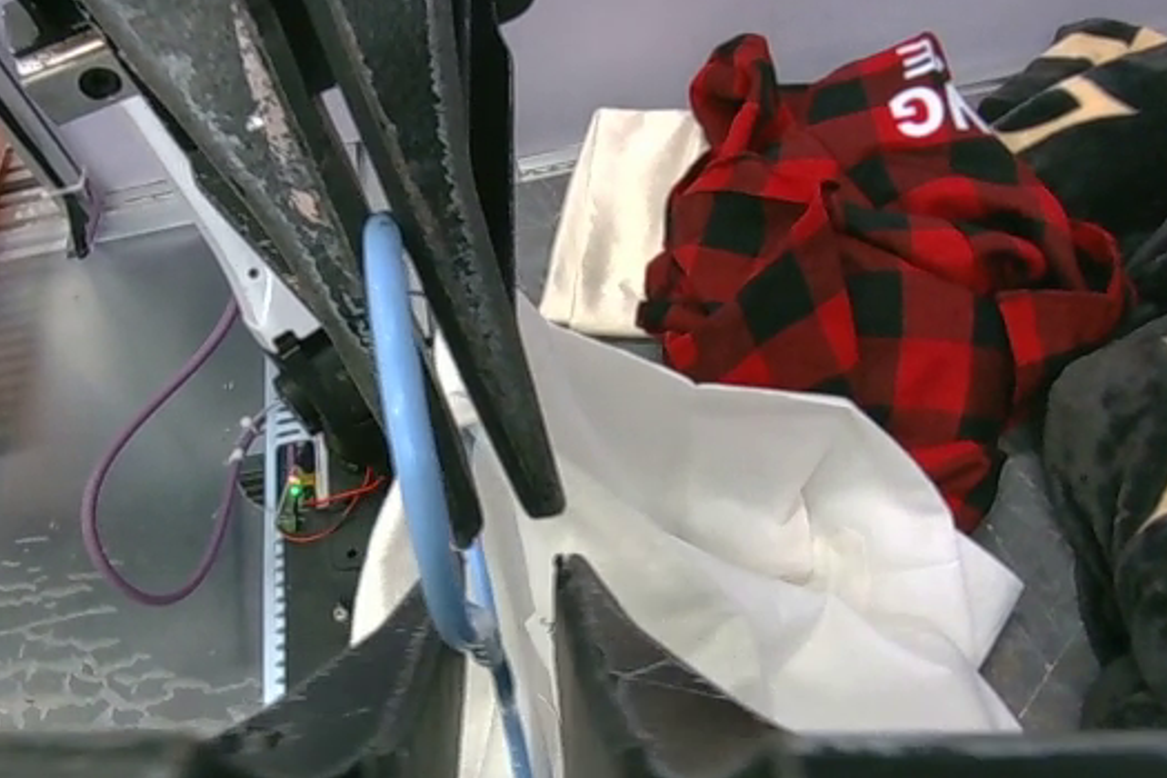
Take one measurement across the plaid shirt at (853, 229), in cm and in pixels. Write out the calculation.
Physical span ~ 25.7 cm
Edge pixels: (711, 151), (1077, 353)
Apparent span = sqrt((1077 - 711)**2 + (353 - 151)**2) = 418 px
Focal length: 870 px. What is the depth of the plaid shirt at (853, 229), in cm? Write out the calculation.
Distance = focal length * physical span / apparent span = 870 * 25.7 / 418 = 53.5 cm
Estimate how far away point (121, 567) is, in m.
0.60
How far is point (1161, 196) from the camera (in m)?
0.52
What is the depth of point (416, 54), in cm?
8.7
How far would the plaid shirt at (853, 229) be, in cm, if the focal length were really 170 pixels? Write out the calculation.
Distance = focal length * physical span / apparent span = 170 * 25.7 / 418 = 10.5 cm
